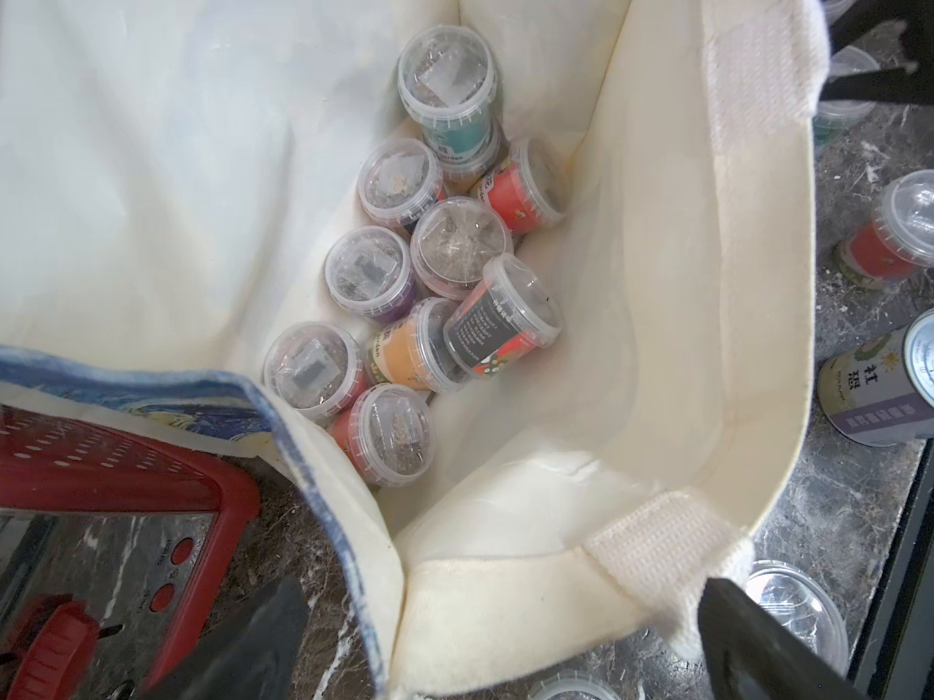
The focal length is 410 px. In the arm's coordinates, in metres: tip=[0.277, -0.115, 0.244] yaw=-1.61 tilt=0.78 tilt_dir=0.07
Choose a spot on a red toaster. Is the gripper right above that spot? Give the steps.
Red toaster: at (66, 507)
Spot straight below the gripper: (511, 580)
Offset right in the picture ≈ -0.236 m
Offset up in the picture ≈ 0.018 m
Picture right, in the arm's axes = (cos(yaw), sin(yaw)) = (cos(-1.61), sin(-1.61)) = (-0.039, -0.999)
Picture up, in the arm's axes = (-sin(yaw), cos(yaw)) = (0.999, -0.039)
Move = offset right · picture right + offset up · picture up = -0.236 · (-0.039, -0.999) + 0.018 · (0.999, -0.039) = (0.027, 0.235) m
New position = tip + move = (0.277, -0.115) + (0.027, 0.235) = (0.304, 0.120) m
Distance to move = √(0.027² + 0.235²) = 0.237 m
Lined up (within 0.02 m)? 0.237 ≥ 0.02, so no
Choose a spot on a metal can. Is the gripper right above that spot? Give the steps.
Metal can: at (930, 373)
Spot straight below the gripper: (511, 580)
Offset right in the picture ≈ 0.248 m
Offset up in the picture ≈ 0.090 m
Picture right, in the arm's axes = (cos(yaw), sin(yaw)) = (cos(-1.61), sin(-1.61)) = (-0.039, -0.999)
Picture up, in the arm's axes = (-sin(yaw), cos(yaw)) = (0.999, -0.039)
Move = offset right · picture right + offset up · picture up = 0.248 · (-0.039, -0.999) + 0.090 · (0.999, -0.039) = (0.080, -0.251) m
New position = tip + move = (0.277, -0.115) + (0.080, -0.251) = (0.357, -0.366) m
Distance to move = √(0.080² + (-0.251)²) = 0.263 m
Lined up (within 0.02 m)? 0.263 ≥ 0.02, so no
